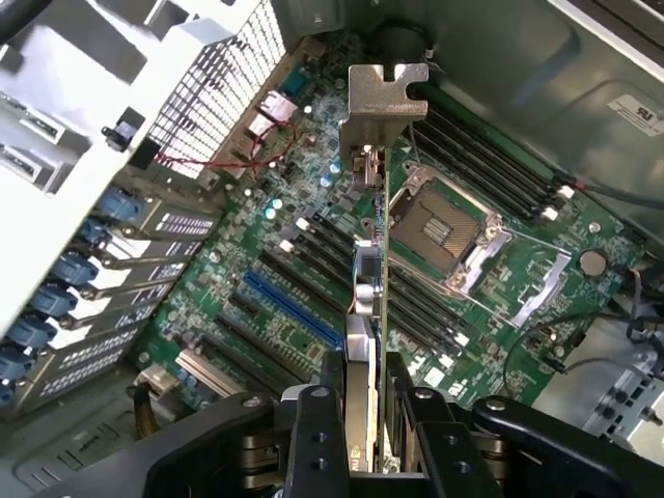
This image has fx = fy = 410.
Work out how far the open CPU socket at (x=442, y=229) is from the camera's viewpoint. Answer in cm. Reply in plain English. Answer: The estimated depth of the open CPU socket at (x=442, y=229) from the camera is 31.8 cm.
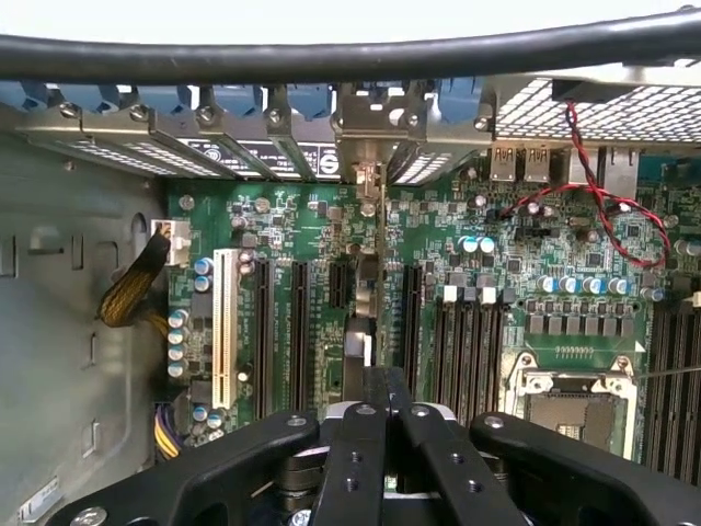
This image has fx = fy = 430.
Work out how far the gpu at (x=362, y=330) is from the camera's viewpoint. Answer in cm. Reply in plain English. Answer: The estimated depth of the gpu at (x=362, y=330) from the camera is 17.4 cm.
